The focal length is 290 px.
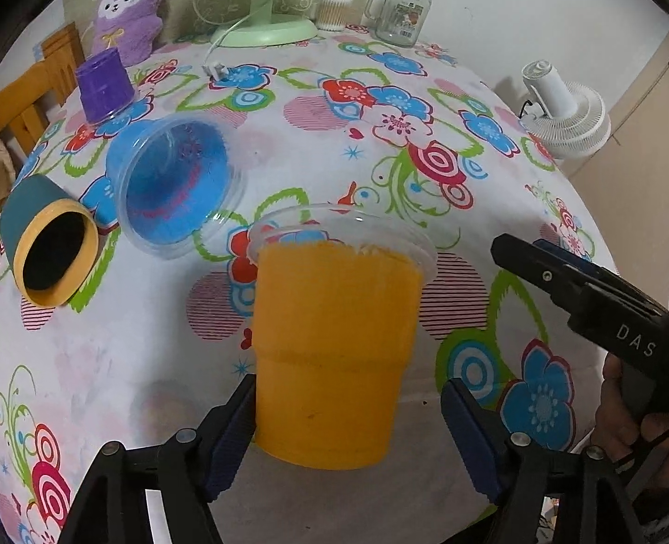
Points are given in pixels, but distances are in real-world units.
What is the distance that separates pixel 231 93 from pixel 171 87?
0.300 ft

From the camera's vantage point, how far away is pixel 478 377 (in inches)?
5.53

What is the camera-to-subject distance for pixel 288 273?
0.292ft

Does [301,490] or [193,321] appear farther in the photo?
[193,321]

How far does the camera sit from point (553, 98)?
1.464 feet

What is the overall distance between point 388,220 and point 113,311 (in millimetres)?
179

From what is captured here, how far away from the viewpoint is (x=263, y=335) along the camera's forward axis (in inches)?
3.65

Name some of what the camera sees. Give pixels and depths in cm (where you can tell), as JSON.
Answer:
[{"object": "teal-and-yellow cup", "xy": [47, 248]}, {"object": "blue cup", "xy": [177, 187], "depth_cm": 16.6}, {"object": "orange plastic cup", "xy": [335, 350], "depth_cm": 8.4}, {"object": "purple cup", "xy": [105, 87]}]

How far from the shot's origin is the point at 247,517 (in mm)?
94

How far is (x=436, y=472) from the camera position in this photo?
0.375 ft

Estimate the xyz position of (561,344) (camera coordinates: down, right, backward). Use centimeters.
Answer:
(4.9, 16.9, -15.9)

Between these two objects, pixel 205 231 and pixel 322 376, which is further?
pixel 205 231

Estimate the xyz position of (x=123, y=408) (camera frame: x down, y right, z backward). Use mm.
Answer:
(67, -113, -107)

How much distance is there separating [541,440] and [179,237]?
261 mm

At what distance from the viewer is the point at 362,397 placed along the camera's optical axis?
85 mm

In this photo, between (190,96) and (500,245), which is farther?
(190,96)

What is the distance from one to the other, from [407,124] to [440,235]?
0.13 meters

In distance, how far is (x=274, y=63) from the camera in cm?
27.5
